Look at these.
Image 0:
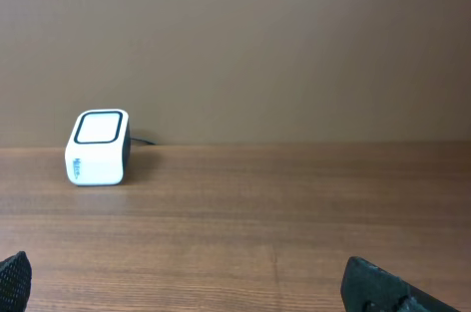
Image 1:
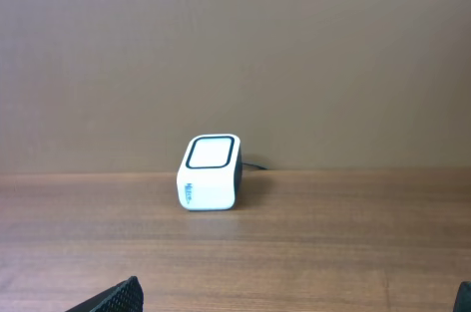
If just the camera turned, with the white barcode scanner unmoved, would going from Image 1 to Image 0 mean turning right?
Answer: Yes.
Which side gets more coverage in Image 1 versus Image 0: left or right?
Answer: Left.
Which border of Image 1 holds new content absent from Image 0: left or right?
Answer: Left.
